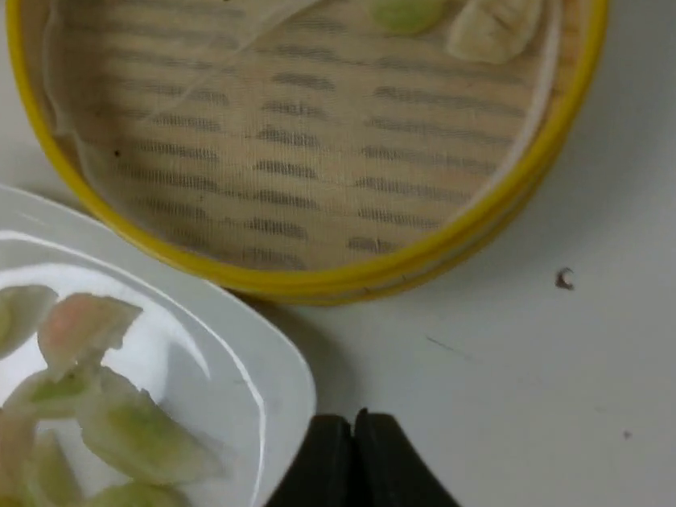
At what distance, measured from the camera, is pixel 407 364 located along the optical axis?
35.4cm

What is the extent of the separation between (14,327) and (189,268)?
136 millimetres

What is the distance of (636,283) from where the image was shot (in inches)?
13.64

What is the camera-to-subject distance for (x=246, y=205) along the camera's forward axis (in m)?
0.35

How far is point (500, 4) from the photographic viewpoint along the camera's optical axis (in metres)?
0.35

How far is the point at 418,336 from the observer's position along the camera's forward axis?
35.6 cm

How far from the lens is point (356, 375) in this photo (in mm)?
357

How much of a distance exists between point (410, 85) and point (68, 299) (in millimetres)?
203

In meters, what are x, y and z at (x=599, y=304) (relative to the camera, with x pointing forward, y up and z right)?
(0.347, -0.024, 0.124)

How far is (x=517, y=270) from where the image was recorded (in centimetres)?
35.5

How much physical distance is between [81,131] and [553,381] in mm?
251

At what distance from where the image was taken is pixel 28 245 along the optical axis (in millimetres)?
385

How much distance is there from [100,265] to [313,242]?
117mm

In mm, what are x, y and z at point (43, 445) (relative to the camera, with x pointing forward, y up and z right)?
(362, -96, -148)

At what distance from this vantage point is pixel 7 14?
0.34m

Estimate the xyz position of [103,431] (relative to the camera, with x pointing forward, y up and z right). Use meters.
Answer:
(0.354, -0.087, -0.115)

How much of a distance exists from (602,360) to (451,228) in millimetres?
111

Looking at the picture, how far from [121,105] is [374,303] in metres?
0.16
